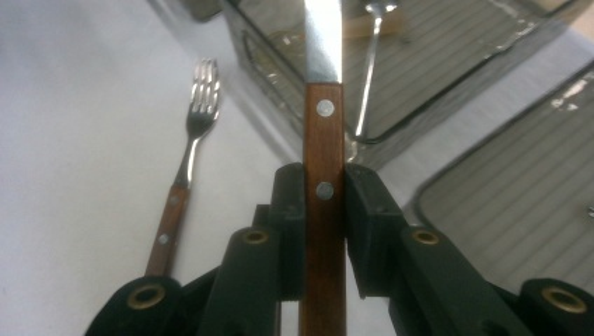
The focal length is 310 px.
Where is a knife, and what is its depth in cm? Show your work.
Pixel: (322, 308)
Edges: (304, 168), (343, 168)
Span in pixels = 343 - 304 = 39 px
True span: about 1.1 cm
Distance = focal length * true span / span in pixels = 310 * 1.1 / 39 = 8.7 cm
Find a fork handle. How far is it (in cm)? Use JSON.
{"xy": [161, 258], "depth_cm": 19.3}
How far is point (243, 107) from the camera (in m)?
0.246
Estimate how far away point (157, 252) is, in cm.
19.5
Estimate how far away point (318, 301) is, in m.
0.084
